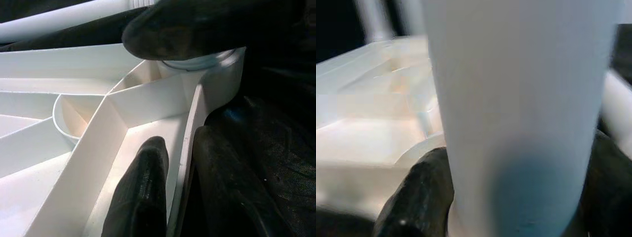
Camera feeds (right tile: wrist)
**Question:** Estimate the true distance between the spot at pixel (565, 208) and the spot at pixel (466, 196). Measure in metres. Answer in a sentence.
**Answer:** The 3D distance between the spot at pixel (565, 208) and the spot at pixel (466, 196) comes to 0.027 m.

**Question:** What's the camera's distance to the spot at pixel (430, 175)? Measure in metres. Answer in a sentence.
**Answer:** The z-distance from the camera to the spot at pixel (430, 175) is 0.065 m.

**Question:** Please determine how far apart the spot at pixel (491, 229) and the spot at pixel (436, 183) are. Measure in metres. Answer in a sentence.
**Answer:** Between the spot at pixel (491, 229) and the spot at pixel (436, 183), the distance is 0.019 m.

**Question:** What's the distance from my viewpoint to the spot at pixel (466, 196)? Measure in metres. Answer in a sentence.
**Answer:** Along the camera's viewing axis, the spot at pixel (466, 196) is 0.064 m out.

